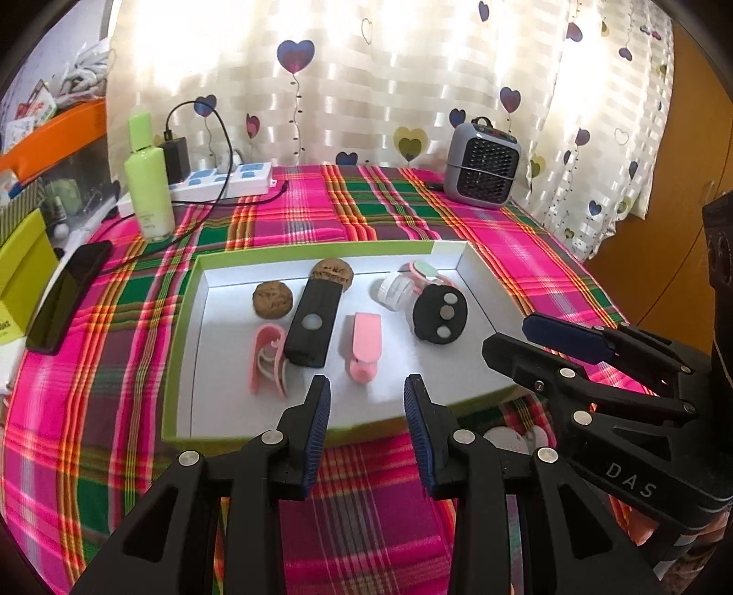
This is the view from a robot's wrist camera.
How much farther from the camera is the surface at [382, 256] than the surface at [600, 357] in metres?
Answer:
0.127 m
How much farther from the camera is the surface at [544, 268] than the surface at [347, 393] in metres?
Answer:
0.140 m
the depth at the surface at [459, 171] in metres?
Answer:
0.362 m
